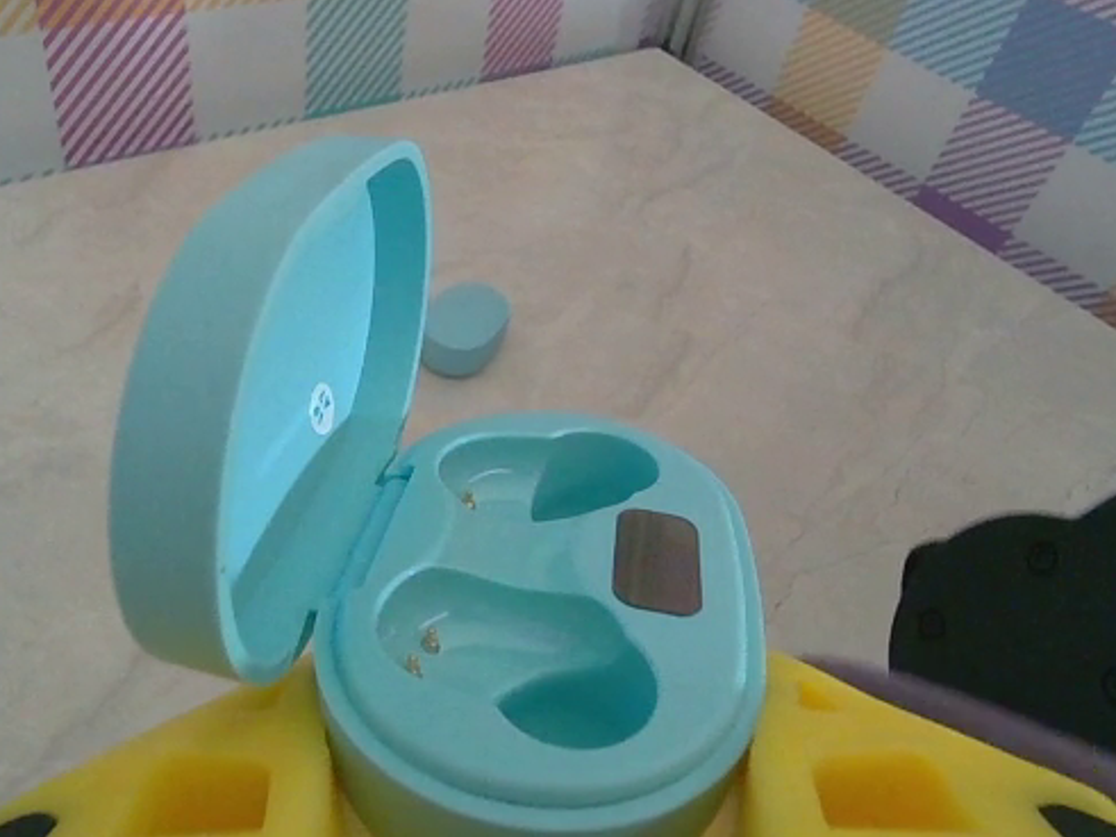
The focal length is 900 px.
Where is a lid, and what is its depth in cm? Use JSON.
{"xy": [292, 371], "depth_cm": 9.2}
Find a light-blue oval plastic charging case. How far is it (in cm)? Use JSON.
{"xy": [526, 590], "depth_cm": 8.2}
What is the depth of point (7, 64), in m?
0.50
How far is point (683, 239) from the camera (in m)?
0.62
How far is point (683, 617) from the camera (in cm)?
8.0
